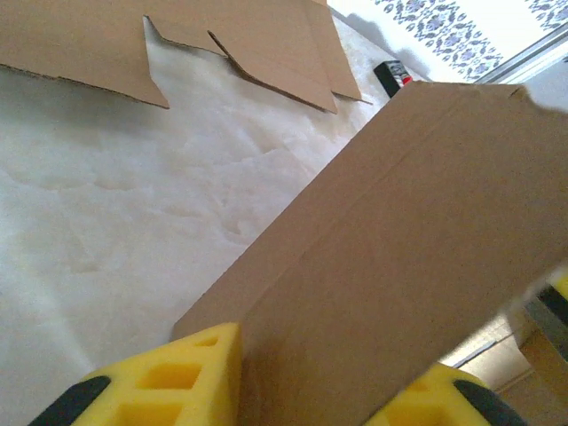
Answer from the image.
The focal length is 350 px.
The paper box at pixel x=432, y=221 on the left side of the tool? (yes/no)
No.
